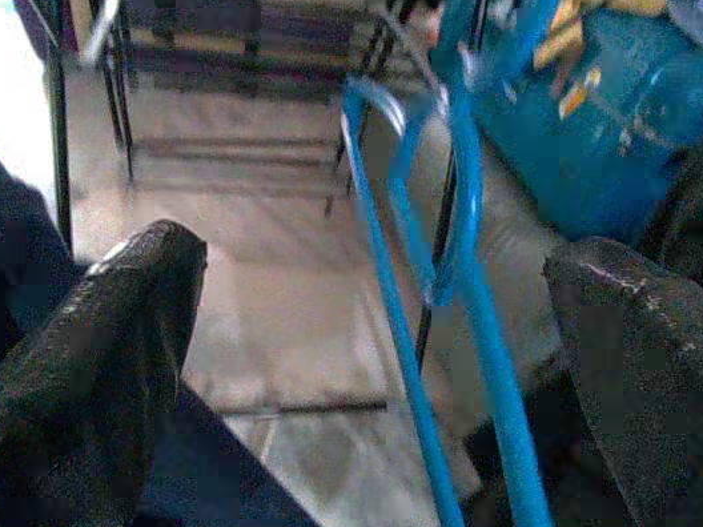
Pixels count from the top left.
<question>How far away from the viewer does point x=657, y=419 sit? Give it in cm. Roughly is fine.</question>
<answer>7 cm</answer>
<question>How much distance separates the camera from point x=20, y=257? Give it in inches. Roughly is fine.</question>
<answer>8 in</answer>
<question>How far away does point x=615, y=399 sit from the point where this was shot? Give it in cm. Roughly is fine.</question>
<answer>8 cm</answer>
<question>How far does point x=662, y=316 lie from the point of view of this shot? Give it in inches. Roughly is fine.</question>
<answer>3 in</answer>
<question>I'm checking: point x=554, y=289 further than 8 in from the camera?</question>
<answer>no</answer>
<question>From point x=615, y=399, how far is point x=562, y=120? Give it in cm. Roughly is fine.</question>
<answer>68 cm</answer>
